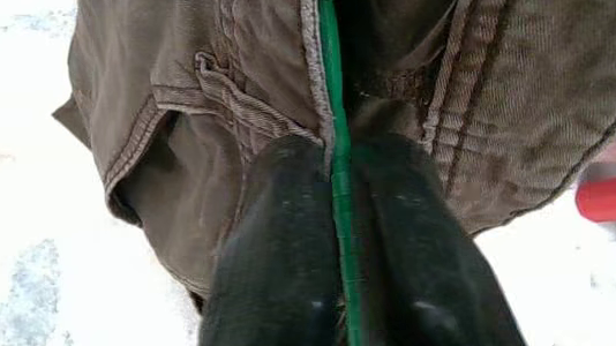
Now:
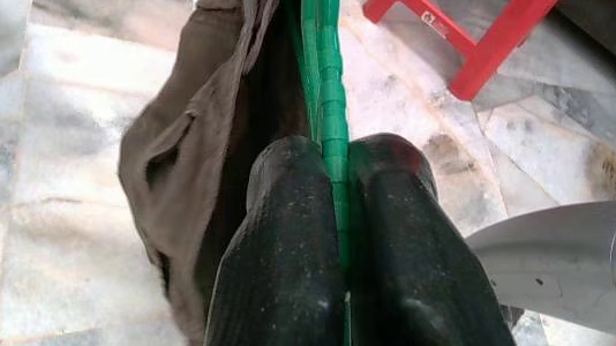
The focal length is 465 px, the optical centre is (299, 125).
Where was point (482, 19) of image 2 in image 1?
out of view
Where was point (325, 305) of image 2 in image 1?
on the gripper
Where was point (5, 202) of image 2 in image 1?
out of view
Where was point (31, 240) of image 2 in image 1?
out of view
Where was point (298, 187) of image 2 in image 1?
on the gripper
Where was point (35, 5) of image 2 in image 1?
out of view
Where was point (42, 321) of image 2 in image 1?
out of view
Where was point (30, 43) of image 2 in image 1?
out of view
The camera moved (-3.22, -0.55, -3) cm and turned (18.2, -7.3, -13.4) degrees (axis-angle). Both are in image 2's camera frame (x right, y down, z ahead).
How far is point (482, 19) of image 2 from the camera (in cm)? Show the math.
In image 1: out of view, so can't triangulate
Depth: about 126.8 cm
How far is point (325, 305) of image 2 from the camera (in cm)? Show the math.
In image 1: it moves with the camera, so can't triangulate
Depth: about 5.8 cm
